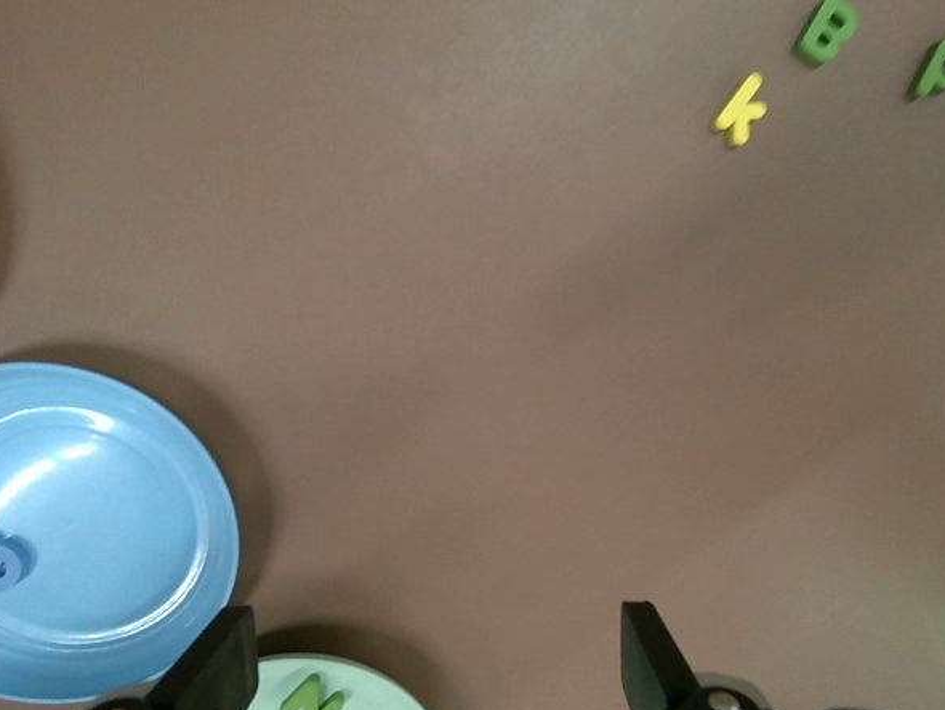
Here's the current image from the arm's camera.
Q: My fingers vs the blue plate seen at 103,520: how far apart, left to right (cm)?
A: 20.7 to the left
Q: What is the depth gap between the gripper fingertips and the green letter seen at 944,71, along the approach direction only (cm)? Leave out the unit.
A: 22.6
Q: For alignment with the green letter seen at 944,71, how should the TCP move sideways and vertically in the tool frame (cm)?
A: 28.7 to the right, 22.2 up
Q: Would the gripper still be short of the blue plate seen at 103,520 after advancing 29 cm in the direction it points? Answer yes or no.
A: No
